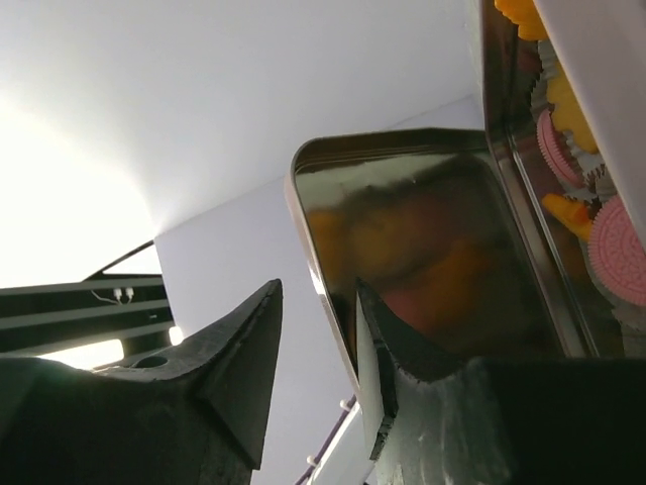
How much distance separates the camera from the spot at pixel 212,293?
~100.8 centimeters
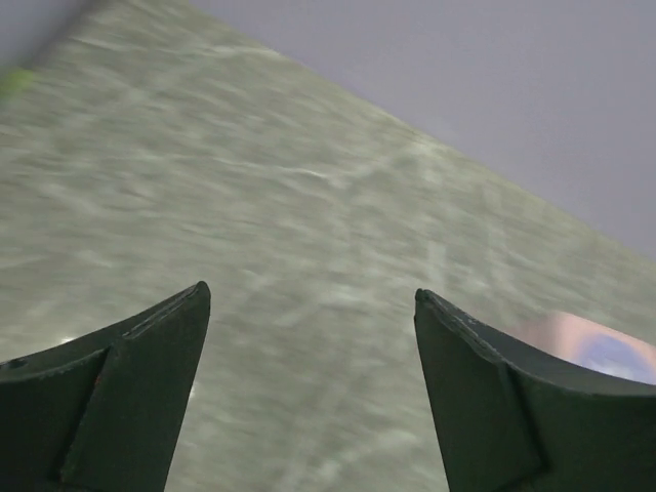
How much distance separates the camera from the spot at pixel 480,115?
~52.4 centimeters
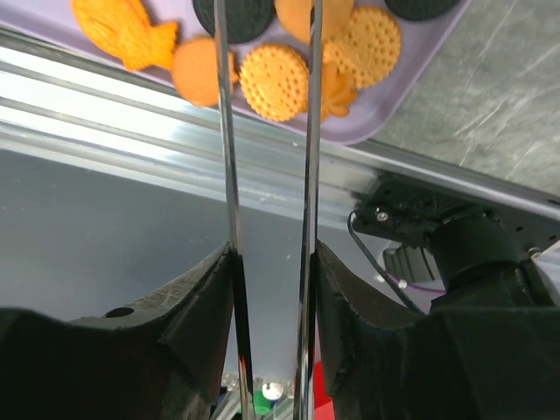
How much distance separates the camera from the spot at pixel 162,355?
~6.1 centimeters
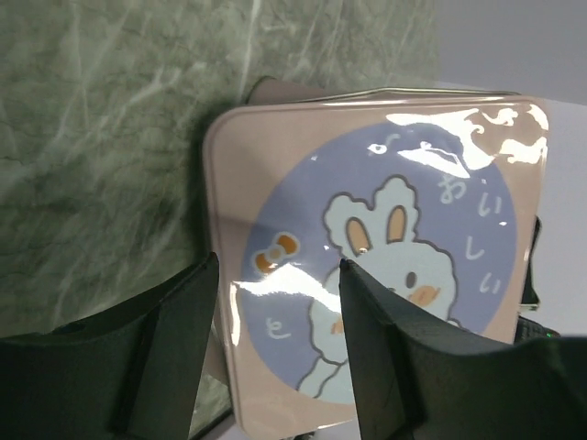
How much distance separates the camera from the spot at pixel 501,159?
~18.8 centimeters
